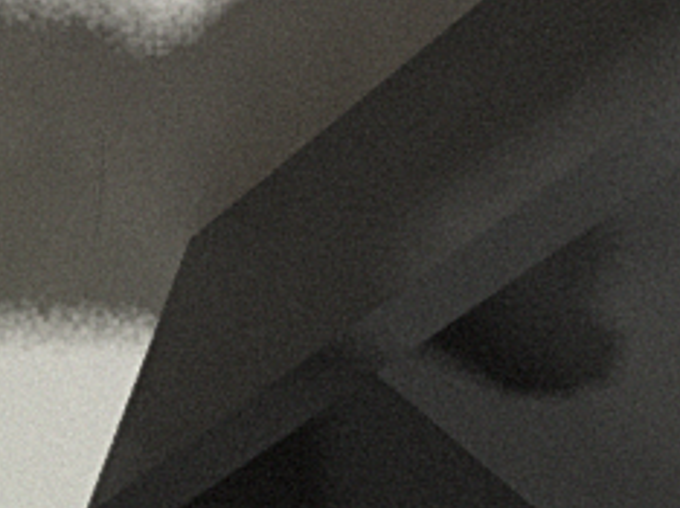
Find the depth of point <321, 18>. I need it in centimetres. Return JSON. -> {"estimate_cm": 11.9}
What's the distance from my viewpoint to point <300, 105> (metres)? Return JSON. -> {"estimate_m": 0.125}
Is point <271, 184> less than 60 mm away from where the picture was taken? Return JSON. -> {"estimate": false}
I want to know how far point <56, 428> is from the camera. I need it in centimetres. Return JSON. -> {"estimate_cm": 15.6}
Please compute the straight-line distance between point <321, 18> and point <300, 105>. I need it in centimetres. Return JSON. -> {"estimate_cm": 1.0}
